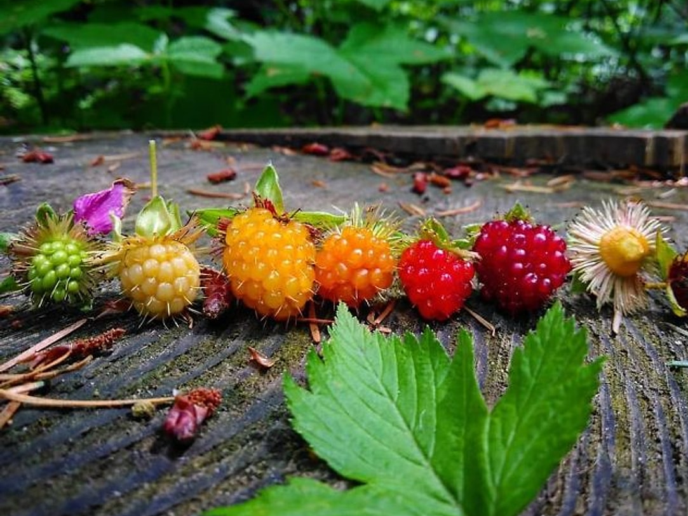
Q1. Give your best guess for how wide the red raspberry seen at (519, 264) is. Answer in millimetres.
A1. 20 mm wide.

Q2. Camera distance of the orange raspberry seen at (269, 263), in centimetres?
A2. Looks like 14.3 cm.

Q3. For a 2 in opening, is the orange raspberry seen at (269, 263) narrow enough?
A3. Yes

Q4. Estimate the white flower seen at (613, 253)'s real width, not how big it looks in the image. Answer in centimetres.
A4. 1.8 cm wide.

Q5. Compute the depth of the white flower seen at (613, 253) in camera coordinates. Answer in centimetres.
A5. It's roughly 16.2 cm from the lens.

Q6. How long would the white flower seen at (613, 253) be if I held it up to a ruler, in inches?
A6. It's 1.1 in long.

